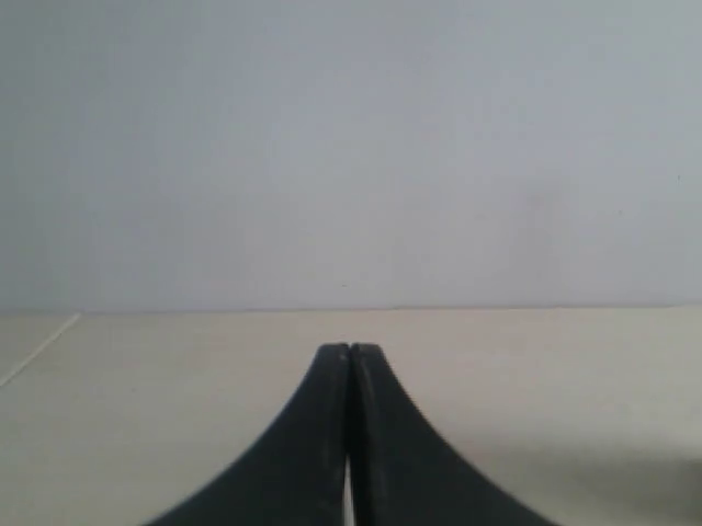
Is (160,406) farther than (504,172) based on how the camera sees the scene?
No

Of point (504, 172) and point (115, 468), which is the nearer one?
point (115, 468)

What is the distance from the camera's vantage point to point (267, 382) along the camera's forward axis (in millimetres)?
563

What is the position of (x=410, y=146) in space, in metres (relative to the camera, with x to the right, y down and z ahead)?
(0.076, -0.113, 0.660)

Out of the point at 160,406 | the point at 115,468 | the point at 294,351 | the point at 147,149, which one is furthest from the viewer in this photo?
the point at 147,149

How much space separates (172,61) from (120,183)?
0.169m

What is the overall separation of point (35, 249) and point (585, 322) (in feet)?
2.304

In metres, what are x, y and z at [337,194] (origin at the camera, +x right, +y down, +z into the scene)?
(-0.015, -0.056, 0.684)

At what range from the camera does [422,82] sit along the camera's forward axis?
2.083 feet

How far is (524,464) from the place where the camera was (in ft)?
1.408

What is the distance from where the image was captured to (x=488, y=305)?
72.9 centimetres

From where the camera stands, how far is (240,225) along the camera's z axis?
70.3cm

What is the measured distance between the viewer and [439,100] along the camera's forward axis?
641 millimetres

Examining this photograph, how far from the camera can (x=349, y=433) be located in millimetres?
97

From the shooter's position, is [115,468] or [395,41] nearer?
[115,468]

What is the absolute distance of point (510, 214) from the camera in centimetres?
68.5

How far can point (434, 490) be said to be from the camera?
66 mm

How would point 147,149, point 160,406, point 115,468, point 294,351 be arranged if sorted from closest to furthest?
point 115,468 < point 160,406 < point 294,351 < point 147,149

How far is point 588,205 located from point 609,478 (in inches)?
14.29

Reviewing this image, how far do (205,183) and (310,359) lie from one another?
0.262m

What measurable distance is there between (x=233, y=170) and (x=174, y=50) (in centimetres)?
15.1

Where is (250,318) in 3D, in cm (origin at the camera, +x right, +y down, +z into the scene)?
(-12.9, 10.5, 71.0)

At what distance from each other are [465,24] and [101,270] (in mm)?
557
